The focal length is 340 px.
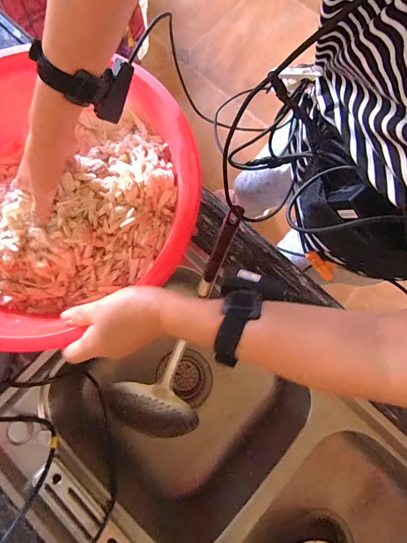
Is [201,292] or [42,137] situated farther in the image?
[201,292]

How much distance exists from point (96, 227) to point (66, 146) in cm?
10.7

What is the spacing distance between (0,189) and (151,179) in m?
0.213

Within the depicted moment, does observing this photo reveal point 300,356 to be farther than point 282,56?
No

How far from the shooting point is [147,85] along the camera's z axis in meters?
0.419

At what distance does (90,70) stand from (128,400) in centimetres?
48.1

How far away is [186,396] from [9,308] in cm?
40.4

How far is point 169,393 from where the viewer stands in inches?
21.81

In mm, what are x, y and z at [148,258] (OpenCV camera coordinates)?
(-77, -24, 455)

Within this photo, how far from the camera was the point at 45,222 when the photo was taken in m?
0.419

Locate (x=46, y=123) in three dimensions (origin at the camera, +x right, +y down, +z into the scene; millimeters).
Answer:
(-173, -166, 344)

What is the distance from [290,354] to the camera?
12.36 inches

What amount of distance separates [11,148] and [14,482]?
49.3 centimetres

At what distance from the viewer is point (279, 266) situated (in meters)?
0.531

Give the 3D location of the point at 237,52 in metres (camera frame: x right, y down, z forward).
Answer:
(0.143, -0.965, 1.370)

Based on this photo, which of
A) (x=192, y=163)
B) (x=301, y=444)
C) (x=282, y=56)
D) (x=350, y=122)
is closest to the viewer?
(x=350, y=122)

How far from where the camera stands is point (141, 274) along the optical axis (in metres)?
0.446

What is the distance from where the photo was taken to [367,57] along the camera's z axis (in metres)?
0.265

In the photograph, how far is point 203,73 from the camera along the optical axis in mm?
1372

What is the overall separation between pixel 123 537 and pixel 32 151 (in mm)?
515

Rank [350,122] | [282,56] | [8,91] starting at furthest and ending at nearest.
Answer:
[282,56]
[8,91]
[350,122]

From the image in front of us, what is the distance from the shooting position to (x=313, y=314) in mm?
327

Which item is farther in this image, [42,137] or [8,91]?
[8,91]
